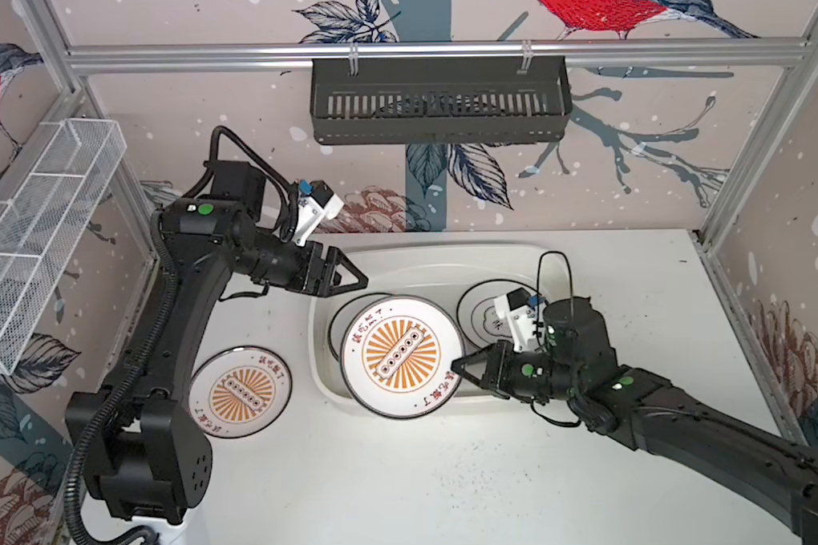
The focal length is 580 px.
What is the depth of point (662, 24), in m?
0.934
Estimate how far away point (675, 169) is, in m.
1.150
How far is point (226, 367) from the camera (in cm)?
102.9
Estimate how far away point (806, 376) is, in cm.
97.7
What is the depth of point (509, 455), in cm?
92.8
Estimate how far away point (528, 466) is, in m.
0.918
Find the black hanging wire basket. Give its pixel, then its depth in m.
(386, 100), 1.080 m
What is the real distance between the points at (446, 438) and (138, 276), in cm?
74.8
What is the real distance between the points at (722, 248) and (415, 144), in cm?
70.0
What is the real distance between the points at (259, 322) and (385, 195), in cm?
36.2
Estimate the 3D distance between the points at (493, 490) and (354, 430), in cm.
23.9
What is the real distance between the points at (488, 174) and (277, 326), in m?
0.514
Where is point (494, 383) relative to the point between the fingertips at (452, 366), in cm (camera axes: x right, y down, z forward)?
4.2, 0.7, -10.4
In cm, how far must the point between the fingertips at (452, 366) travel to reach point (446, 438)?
18.3
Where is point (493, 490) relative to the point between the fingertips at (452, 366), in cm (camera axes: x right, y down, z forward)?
6.9, 20.1, 7.4
